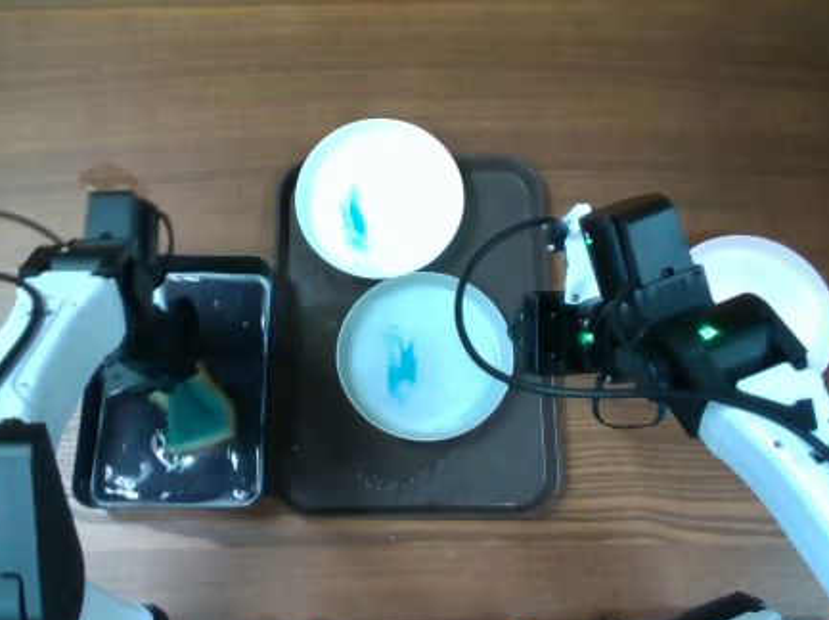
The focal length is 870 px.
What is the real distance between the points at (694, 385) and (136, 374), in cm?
49.1
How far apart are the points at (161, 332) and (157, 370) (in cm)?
5.0
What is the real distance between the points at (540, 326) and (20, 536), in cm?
40.3
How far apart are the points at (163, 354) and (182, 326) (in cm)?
4.4
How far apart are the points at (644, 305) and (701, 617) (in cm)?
29.2
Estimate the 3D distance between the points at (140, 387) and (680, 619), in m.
0.508
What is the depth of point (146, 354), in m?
0.753
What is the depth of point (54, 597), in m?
0.461
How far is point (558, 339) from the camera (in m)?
0.686
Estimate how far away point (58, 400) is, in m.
0.524
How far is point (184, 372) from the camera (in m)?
0.815
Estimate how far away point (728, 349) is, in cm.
51.6
